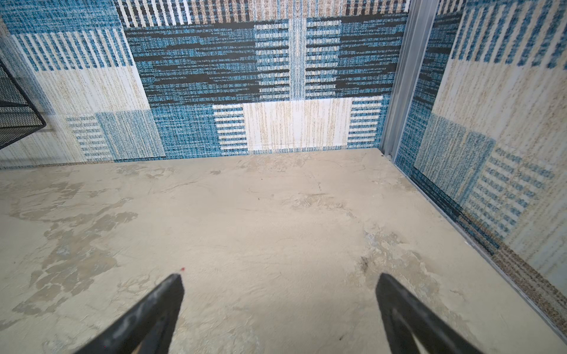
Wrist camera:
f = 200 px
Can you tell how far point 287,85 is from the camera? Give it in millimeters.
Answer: The depth is 445 mm.
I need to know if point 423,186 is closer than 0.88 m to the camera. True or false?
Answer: True
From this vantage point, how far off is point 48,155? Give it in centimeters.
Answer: Estimated at 49.4 cm.
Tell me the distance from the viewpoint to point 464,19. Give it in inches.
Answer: I'd estimate 11.9 in.
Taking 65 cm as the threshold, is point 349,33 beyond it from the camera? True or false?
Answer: False
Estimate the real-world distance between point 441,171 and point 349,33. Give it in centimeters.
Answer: I'd say 30.4 cm.
